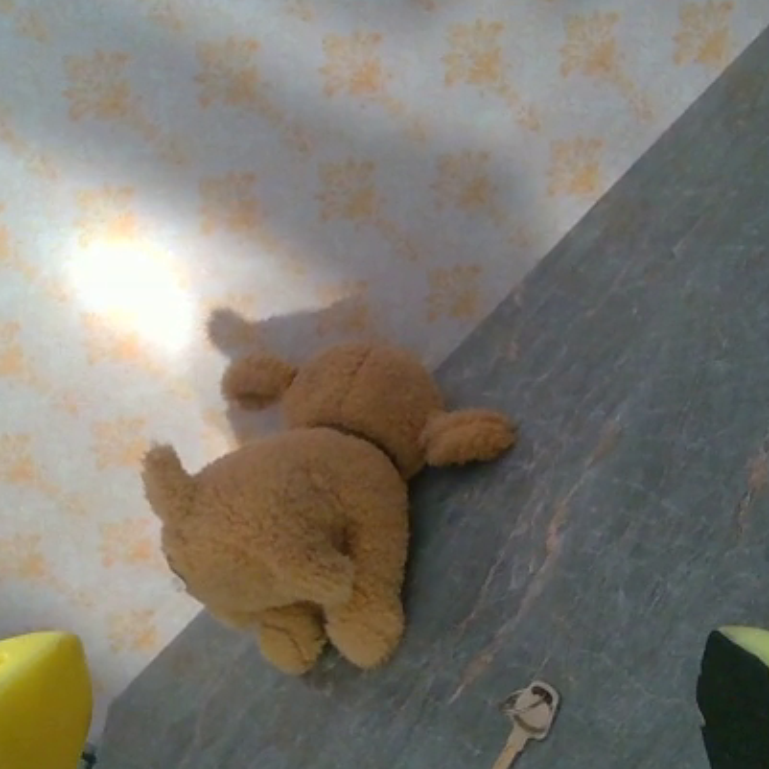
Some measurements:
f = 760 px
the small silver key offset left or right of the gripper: 66mm right
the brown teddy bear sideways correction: 52mm left
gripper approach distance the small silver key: 174mm
